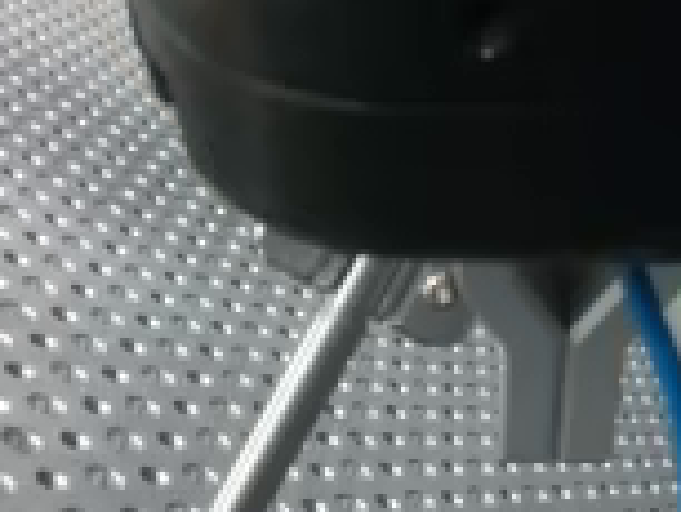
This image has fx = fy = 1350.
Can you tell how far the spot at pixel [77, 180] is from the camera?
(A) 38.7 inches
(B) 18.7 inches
B

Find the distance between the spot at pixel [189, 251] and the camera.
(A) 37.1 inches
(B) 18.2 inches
B

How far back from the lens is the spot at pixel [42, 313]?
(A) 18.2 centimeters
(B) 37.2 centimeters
B

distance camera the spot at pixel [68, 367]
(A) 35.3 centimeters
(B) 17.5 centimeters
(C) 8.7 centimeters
A

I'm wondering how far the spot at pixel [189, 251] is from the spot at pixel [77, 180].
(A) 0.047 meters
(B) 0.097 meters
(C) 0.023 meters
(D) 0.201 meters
A

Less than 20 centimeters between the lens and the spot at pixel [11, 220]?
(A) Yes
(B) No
B

